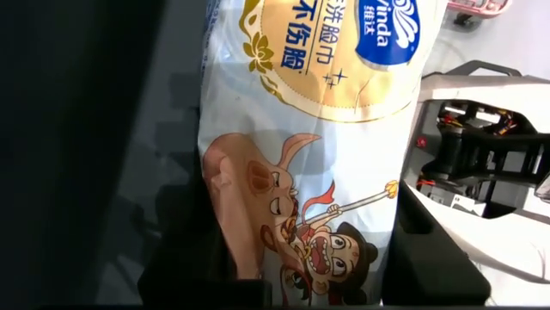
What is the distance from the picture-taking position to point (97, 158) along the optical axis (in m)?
0.202

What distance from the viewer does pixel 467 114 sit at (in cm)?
90.8

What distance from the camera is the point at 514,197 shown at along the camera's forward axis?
0.890m

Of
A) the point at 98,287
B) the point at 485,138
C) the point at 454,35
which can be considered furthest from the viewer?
the point at 454,35

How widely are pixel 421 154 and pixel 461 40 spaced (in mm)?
539

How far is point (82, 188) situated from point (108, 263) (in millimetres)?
57

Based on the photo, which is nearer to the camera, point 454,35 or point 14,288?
point 14,288

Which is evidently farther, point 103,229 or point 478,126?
point 478,126

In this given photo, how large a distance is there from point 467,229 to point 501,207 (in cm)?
15.0

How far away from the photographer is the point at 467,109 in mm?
905

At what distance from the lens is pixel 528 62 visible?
3.491ft

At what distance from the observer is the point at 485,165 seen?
0.831 meters

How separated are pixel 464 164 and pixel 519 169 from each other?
12.9 centimetres

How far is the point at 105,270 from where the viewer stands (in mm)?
201

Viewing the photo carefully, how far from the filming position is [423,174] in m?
0.882

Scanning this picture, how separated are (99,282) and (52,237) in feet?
0.153

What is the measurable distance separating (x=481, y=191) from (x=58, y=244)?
110.0 cm

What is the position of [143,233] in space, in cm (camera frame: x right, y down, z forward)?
(-9.4, 5.1, 20.3)

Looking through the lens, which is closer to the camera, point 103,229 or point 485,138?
point 103,229

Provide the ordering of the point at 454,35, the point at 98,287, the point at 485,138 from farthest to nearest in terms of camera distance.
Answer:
1. the point at 454,35
2. the point at 485,138
3. the point at 98,287

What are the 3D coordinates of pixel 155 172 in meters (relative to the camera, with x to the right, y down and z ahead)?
(-0.085, 0.007, 0.203)

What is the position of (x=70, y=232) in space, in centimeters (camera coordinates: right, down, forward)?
(-14.7, 5.0, 20.2)

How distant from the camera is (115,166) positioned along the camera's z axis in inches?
7.98
